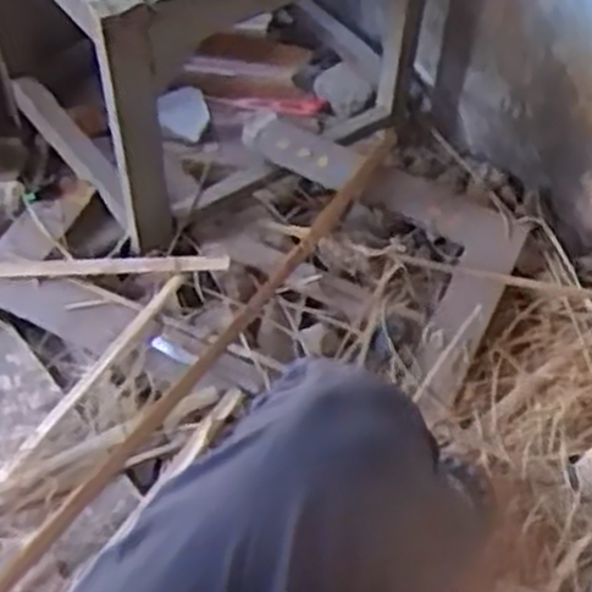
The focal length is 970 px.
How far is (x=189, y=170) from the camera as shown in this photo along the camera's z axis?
1410mm

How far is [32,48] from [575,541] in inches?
38.35

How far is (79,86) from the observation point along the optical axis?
4.713ft

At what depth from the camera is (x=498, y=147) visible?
136.1cm

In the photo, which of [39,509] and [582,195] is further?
[582,195]

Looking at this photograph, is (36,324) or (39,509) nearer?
(39,509)

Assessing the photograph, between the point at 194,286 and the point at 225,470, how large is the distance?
0.717 m

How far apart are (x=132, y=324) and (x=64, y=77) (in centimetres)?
43.7

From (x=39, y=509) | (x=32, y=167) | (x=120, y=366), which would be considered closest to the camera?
(x=39, y=509)

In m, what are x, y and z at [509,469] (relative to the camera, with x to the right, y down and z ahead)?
(0.243, 0.196, 1.106)

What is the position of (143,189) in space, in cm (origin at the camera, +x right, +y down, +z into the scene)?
(-17.8, -12.6, 116.4)

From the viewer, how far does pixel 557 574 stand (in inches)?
40.07

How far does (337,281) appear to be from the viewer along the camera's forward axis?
1.233 metres

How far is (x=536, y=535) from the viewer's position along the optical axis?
104.5cm

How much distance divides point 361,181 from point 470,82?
0.683 feet

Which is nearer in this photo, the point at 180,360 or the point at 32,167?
the point at 180,360

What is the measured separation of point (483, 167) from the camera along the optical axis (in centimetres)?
139.4

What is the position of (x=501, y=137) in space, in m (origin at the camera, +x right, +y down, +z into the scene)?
(0.290, -0.225, 1.348)

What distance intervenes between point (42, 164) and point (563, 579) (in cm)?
89.4

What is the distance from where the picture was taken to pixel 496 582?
0.987 metres

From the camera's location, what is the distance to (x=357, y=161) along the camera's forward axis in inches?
51.75

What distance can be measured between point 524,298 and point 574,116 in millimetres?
239

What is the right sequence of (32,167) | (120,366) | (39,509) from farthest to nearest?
1. (32,167)
2. (120,366)
3. (39,509)
